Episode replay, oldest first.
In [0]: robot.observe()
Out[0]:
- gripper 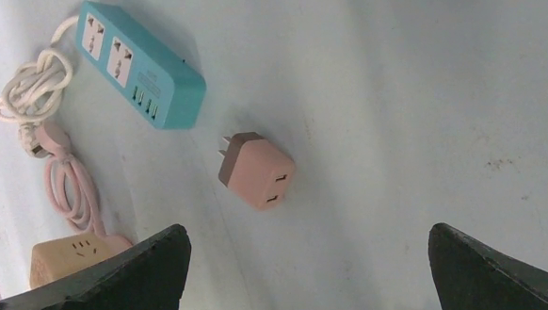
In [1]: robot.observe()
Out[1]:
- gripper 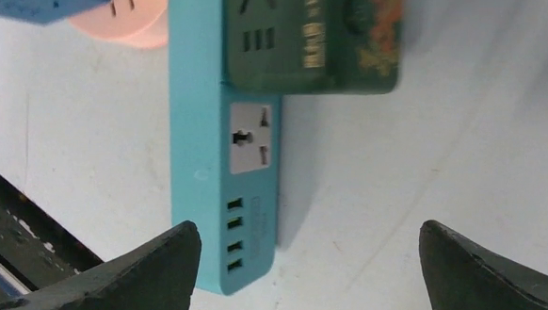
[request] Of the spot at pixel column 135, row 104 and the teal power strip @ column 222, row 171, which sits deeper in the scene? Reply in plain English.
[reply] When the spot at pixel column 135, row 104 and the teal power strip @ column 222, row 171 are compared by camera distance, the farther is the spot at pixel column 135, row 104.
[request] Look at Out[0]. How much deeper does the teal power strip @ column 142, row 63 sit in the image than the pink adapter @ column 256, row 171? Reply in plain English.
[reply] The front-to-back separation from the pink adapter @ column 256, row 171 back to the teal power strip @ column 142, row 63 is 6.7 cm.
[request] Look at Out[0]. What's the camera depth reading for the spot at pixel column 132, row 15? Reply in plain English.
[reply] From the look of it, the spot at pixel column 132, row 15 is 40.2 cm from the camera.
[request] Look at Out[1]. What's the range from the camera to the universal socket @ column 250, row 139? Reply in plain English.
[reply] The distance between the lens and the universal socket @ column 250, row 139 is 20.4 cm.
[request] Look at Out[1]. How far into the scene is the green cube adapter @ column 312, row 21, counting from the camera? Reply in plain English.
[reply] Relative to the camera, the green cube adapter @ column 312, row 21 sits at a depth of 14.6 cm.
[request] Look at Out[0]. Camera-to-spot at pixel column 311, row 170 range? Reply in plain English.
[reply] The depth of the spot at pixel column 311, row 170 is 28.1 cm.
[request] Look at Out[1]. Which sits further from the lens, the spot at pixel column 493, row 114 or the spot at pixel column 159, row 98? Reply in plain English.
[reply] Between the spot at pixel column 159, row 98 and the spot at pixel column 493, row 114, the one lying at greater depth is the spot at pixel column 159, row 98.
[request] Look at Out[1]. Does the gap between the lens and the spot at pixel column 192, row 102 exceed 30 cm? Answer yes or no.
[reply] no
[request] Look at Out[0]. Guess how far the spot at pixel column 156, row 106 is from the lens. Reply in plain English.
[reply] The distance from the camera to the spot at pixel column 156, row 106 is 34.0 cm.
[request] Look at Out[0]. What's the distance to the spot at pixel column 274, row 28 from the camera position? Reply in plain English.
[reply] The distance between the lens and the spot at pixel column 274, row 28 is 29.2 cm.
